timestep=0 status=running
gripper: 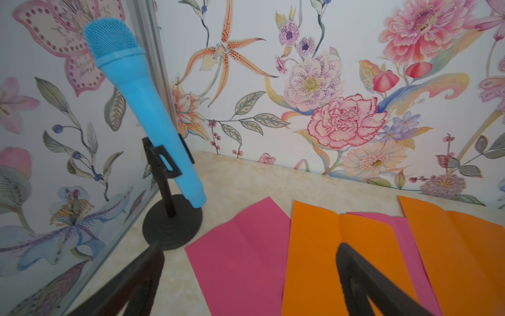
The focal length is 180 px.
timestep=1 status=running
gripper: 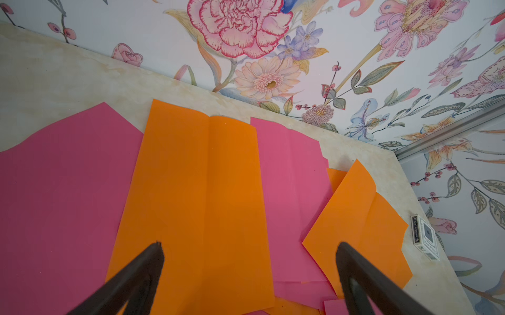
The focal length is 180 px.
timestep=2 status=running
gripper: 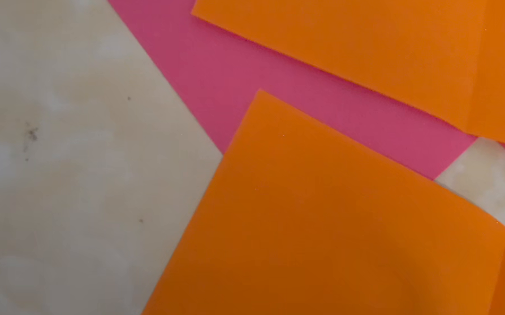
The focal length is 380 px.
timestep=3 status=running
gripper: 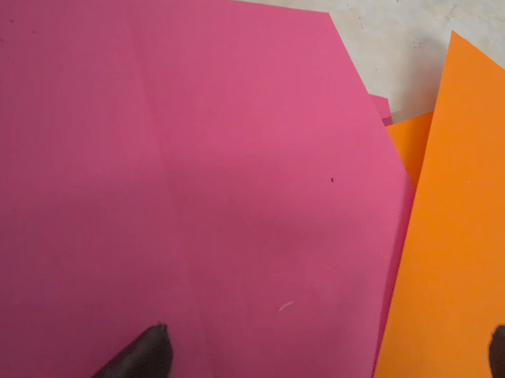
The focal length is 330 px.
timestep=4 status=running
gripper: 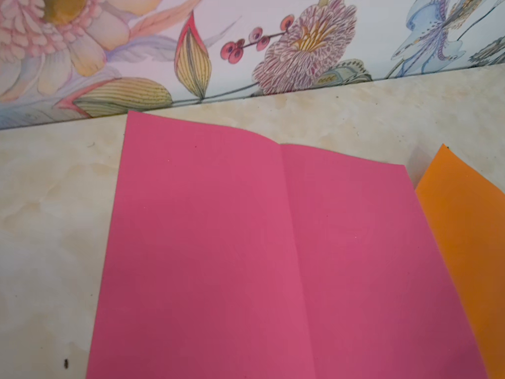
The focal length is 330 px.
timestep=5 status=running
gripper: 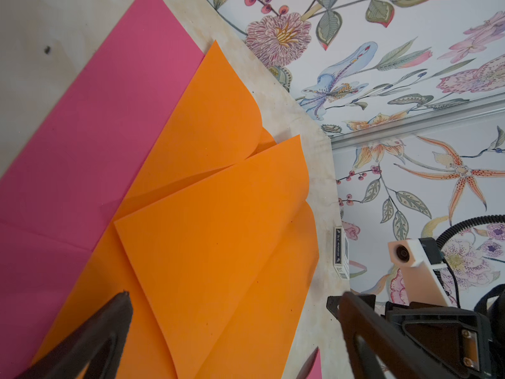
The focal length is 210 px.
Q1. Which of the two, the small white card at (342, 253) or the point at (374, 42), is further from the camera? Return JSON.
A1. {"result": "small white card at (342, 253)"}

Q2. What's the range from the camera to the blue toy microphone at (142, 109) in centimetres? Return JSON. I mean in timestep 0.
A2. {"result_cm": 20.6}

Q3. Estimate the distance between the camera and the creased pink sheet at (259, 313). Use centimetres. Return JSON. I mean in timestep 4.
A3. {"result_cm": 16.4}

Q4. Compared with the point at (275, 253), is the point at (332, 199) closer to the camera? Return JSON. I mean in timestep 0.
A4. {"result": false}

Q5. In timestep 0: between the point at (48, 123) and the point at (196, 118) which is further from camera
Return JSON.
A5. {"result": "point at (196, 118)"}

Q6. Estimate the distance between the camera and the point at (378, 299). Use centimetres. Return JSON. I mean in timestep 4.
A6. {"result_cm": 19.9}

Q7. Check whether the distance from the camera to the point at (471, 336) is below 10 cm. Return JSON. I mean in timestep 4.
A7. {"result": false}

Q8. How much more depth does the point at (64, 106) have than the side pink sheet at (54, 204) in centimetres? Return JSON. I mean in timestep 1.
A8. {"result_cm": 5.0}

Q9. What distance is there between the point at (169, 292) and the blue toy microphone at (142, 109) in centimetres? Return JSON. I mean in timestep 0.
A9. {"result_cm": 25.8}

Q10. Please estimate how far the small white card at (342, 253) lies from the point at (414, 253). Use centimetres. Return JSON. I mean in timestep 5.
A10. {"result_cm": 20.7}

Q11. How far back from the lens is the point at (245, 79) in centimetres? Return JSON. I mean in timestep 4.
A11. {"result_cm": 25.6}

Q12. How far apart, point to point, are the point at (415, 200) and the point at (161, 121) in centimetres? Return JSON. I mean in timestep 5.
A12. {"result_cm": 67.7}

